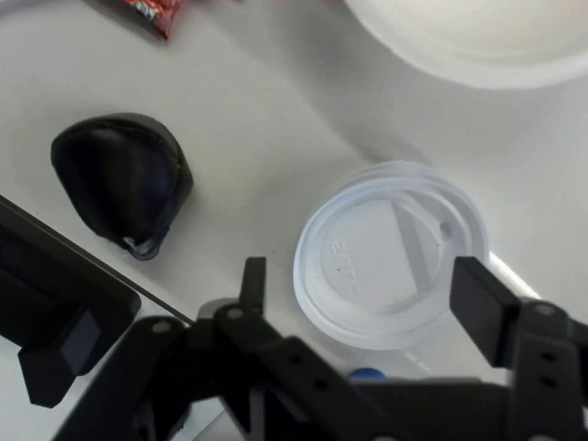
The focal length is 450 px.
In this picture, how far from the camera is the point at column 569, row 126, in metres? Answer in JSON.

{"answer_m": 0.230}

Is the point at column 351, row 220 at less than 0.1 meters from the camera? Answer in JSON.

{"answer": false}

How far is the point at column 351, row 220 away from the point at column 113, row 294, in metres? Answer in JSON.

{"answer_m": 0.132}

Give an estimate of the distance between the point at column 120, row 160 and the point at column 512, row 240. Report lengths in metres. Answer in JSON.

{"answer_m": 0.208}

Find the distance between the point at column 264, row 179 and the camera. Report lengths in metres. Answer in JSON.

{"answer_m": 0.233}

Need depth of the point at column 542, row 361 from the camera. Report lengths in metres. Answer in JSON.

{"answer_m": 0.095}

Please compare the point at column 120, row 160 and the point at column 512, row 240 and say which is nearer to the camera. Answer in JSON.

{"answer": "point at column 120, row 160"}

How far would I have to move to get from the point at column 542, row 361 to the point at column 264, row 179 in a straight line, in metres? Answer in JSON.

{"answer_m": 0.161}

